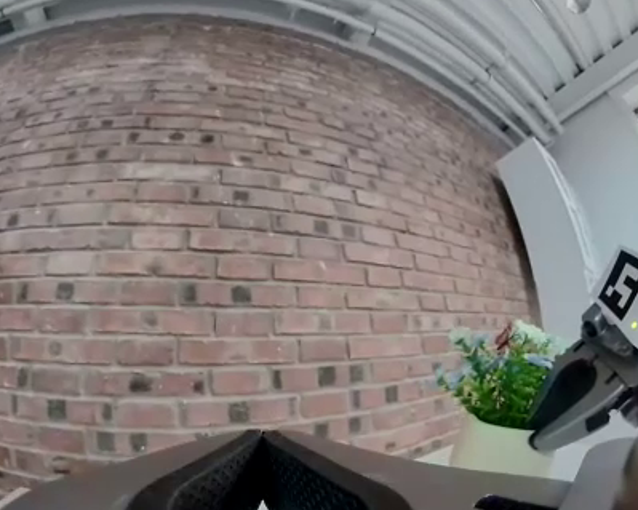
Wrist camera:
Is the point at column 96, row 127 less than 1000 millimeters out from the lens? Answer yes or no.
Yes
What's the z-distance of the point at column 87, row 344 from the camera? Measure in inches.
11.2 inches
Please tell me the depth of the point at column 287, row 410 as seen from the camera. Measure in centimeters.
40.6 centimeters
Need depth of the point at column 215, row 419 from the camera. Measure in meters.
0.339 meters
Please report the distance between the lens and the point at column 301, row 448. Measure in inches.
2.8 inches
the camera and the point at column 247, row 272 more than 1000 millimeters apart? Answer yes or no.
No
